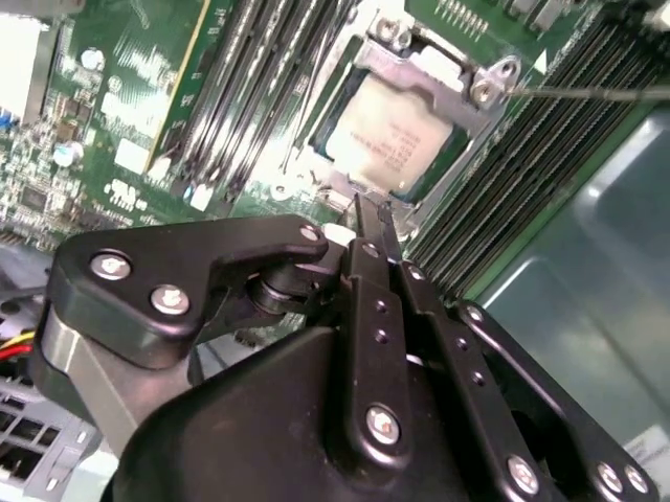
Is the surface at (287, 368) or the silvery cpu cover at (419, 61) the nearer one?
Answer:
surface at (287, 368)
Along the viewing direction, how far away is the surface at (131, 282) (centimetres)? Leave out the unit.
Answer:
6.9
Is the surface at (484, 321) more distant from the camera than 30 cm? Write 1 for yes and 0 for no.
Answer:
0
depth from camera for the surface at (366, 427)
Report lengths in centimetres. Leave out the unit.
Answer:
6.1
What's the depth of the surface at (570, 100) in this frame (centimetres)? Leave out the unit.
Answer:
17.0
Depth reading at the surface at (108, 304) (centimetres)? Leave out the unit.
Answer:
6.4
